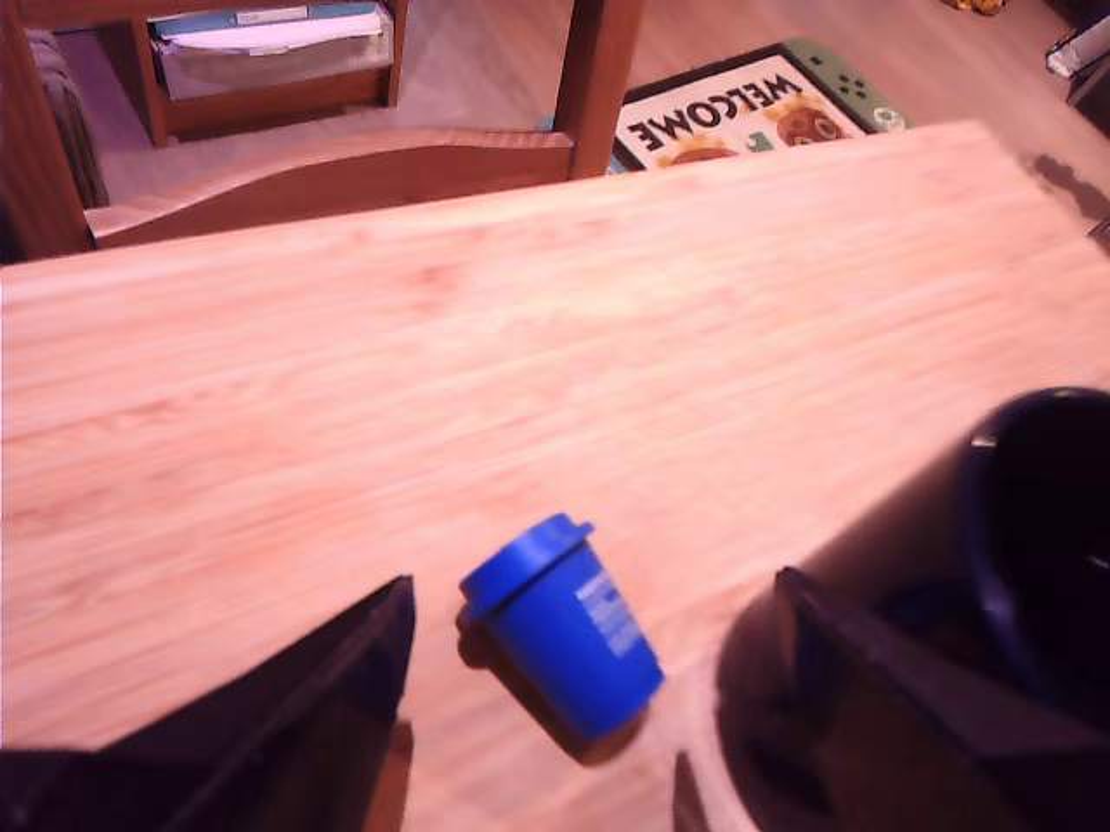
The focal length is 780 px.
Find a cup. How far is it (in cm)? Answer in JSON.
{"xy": [541, 597], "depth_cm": 16.6}
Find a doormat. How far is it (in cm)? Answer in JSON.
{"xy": [788, 94], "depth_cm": 166.1}
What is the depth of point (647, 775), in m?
0.184
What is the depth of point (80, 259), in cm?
21.8
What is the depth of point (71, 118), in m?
0.436
